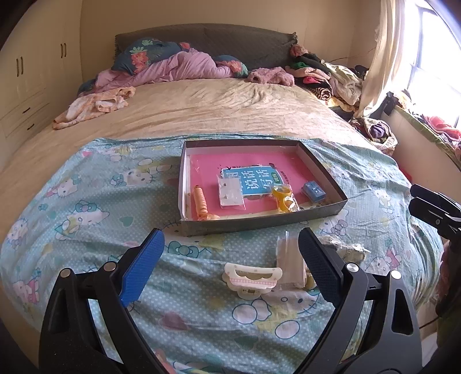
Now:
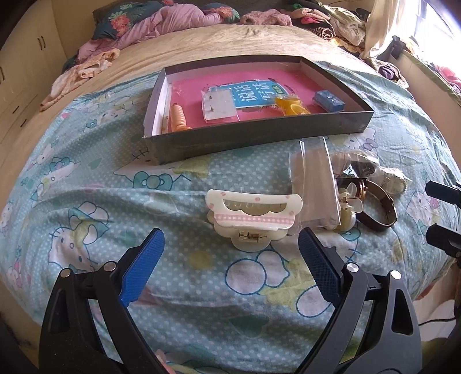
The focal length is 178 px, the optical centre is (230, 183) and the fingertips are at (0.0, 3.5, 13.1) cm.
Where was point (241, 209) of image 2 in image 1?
[246, 275]
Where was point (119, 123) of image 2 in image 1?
[148, 190]
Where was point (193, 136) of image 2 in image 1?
[215, 224]
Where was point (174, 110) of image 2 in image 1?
[197, 193]
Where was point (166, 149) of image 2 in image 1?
[194, 228]
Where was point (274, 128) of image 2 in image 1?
[269, 221]
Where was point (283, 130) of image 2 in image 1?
[275, 221]
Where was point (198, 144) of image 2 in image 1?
[216, 228]
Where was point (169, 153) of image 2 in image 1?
[196, 231]
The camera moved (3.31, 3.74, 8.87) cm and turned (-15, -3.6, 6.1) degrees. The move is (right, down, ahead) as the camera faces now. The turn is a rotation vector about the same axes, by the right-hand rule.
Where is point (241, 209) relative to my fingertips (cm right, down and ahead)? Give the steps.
In image 1: (246, 275)
Lens distortion: too large to triangulate
Depth ≈ 13.2 cm
Right of the camera = (x − centre x) × depth ÷ focal length = (241 − 230) × 13.2 ÷ 178 = 0.8 cm
Down from the camera = (y − centre y) × depth ÷ focal length = (209 − 183) × 13.2 ÷ 178 = 1.9 cm
From the fingertips = (right, down, depth) − fingertips = (0.8, 1.9, 13.2) − (0.0, 3.5, 13.1) = (0.8, -1.6, 0.1) cm
Between the fingers? maybe
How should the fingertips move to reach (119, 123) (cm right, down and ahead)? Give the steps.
In image 1: (148, 190)
Lens distortion: too large to triangulate
Depth ≈ 21.8 cm
Right of the camera ≈ -16.6 cm
Down from the camera ≈ -8.9 cm
From the fingertips = (right, down, depth) − fingertips = (-16.6, -8.9, 21.8) − (0.0, 3.5, 13.1) = (-16.6, -12.4, 8.7) cm
Between the fingers? no
